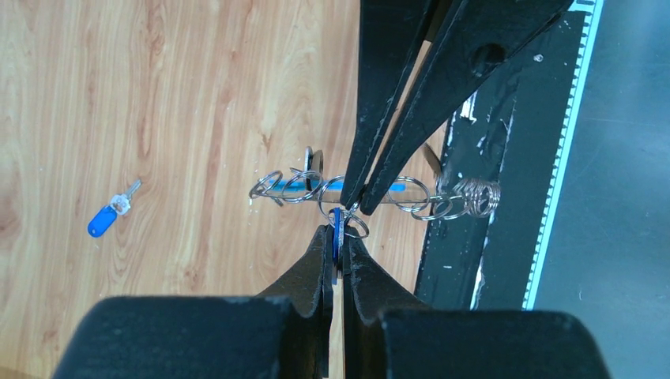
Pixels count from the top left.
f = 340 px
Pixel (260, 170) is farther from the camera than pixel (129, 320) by thirty-eight centimetres.
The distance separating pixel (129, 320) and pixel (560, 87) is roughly forty-four centimetres.
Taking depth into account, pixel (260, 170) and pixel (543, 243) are thirty-three centimetres apart.
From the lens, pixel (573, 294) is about thirty-eight centimetres away.
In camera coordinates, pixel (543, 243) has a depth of thirty-eight centimetres.
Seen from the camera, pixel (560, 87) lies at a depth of thirty-six centimetres.
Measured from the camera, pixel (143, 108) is forty-two centimetres away.
